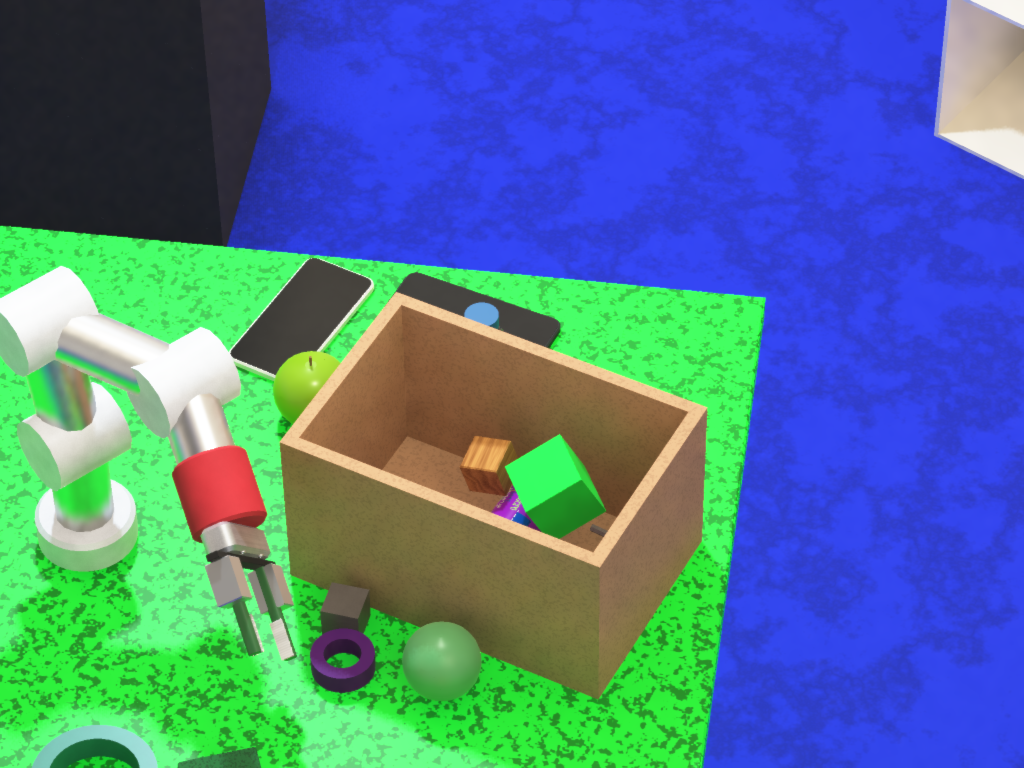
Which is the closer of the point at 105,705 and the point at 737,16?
the point at 105,705

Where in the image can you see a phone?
[301, 316]

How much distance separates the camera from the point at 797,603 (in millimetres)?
3976

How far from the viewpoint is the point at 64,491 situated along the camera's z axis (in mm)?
3156

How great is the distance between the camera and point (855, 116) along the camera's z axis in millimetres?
4513

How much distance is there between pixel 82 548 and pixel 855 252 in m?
1.434

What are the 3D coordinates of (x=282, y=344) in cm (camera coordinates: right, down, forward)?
(-21.1, -3.6, 338.1)

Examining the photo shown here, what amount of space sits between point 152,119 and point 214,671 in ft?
4.001

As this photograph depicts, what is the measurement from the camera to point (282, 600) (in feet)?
9.982

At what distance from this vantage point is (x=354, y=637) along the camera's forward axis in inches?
123.06

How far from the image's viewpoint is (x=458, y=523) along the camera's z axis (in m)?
3.031

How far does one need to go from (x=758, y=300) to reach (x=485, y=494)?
13.79 inches

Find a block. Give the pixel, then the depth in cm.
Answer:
(345, 608), 312.9 cm

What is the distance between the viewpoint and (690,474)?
312.1 centimetres

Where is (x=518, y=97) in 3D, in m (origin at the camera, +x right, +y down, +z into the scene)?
(0.008, -0.353, 4.543)

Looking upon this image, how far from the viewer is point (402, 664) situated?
308.6 cm

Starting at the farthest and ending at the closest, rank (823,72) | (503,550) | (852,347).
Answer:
(823,72) > (852,347) > (503,550)

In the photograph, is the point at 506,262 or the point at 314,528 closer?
the point at 314,528

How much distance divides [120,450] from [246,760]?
302 mm
